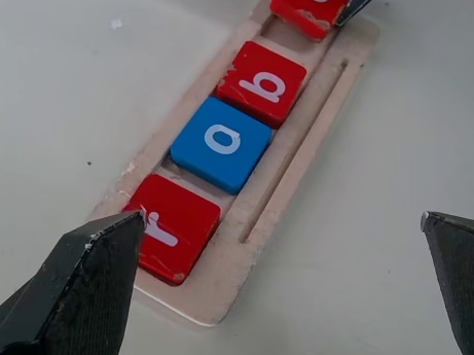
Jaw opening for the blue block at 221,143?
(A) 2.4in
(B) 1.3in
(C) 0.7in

(B) 1.3in

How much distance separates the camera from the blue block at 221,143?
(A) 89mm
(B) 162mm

(B) 162mm

